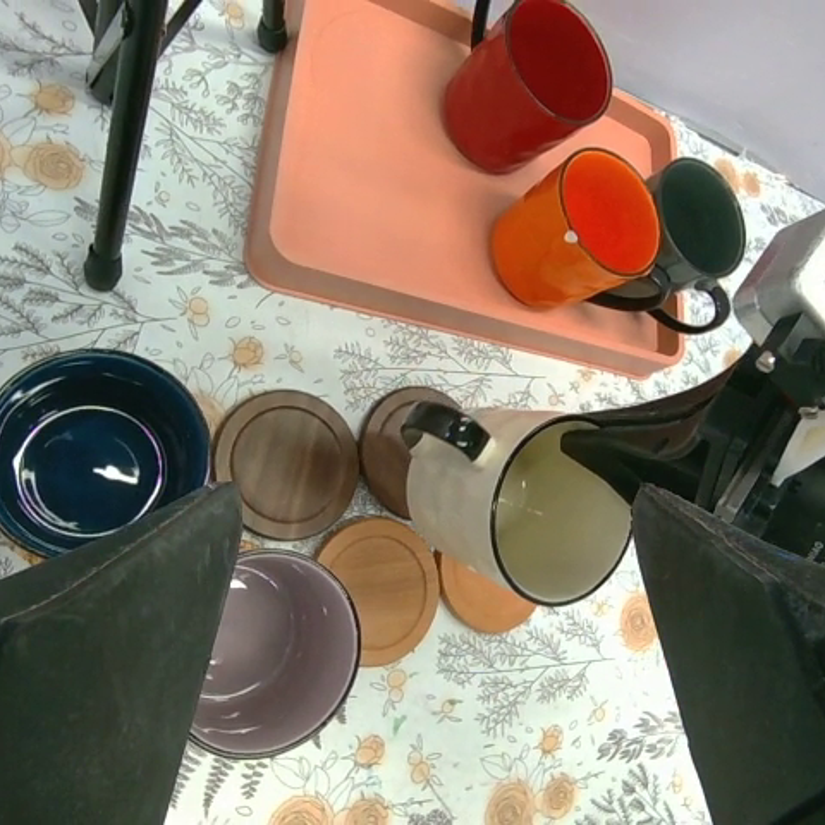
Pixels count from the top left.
Turning the photo upside down by flipping it top to bottom, on which side would the navy cup appear, right or left? Return JSON.

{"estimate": "left"}

Is the navy cup closer to the image's left edge than to its right edge? Return JSON.

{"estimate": "yes"}

